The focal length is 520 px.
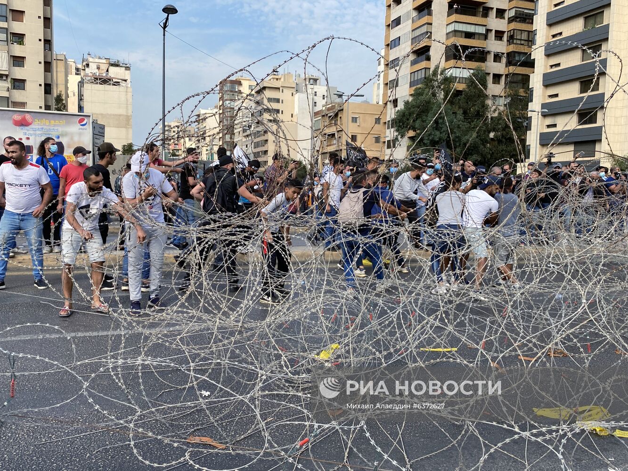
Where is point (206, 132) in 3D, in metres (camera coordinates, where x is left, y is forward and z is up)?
(0.99, 4.81, 0.96)

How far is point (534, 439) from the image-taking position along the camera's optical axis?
2408 millimetres

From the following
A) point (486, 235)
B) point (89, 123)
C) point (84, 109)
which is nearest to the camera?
point (486, 235)

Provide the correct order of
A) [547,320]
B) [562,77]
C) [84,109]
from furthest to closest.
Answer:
[84,109]
[562,77]
[547,320]

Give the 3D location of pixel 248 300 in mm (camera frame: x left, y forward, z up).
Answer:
(398, 3156, -396)

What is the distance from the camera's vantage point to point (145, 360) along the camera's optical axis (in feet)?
12.5

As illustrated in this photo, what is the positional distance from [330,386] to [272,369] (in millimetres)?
432

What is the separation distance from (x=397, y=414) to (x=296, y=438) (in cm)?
61

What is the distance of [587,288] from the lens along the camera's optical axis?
307cm

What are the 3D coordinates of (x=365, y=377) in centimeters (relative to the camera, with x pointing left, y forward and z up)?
(-31, 313, -85)

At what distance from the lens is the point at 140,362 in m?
3.18

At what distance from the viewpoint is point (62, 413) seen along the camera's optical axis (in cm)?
316

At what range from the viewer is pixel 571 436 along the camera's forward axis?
112 inches

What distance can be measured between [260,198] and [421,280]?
11.5ft

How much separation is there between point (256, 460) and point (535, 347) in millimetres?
2093

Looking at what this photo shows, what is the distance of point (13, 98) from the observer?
51.2 meters

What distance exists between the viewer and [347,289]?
3.54m

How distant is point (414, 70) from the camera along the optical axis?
5262 centimetres

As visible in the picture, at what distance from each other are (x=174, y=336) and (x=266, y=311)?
3.68 ft

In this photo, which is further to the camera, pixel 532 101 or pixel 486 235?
pixel 532 101

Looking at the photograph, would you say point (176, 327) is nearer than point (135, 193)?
Yes

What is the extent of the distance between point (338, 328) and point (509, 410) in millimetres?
1193

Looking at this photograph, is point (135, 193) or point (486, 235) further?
point (135, 193)
